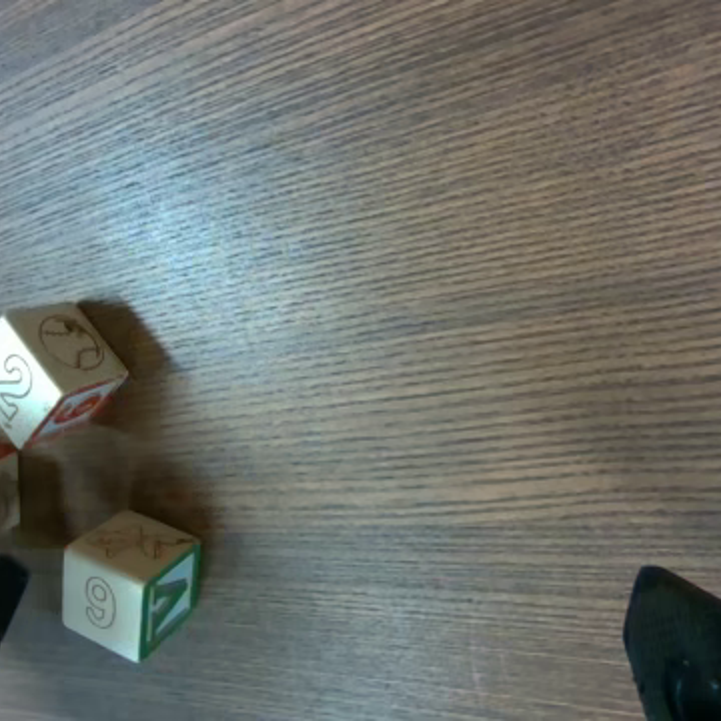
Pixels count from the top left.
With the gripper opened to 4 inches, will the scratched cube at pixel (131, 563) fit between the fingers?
yes

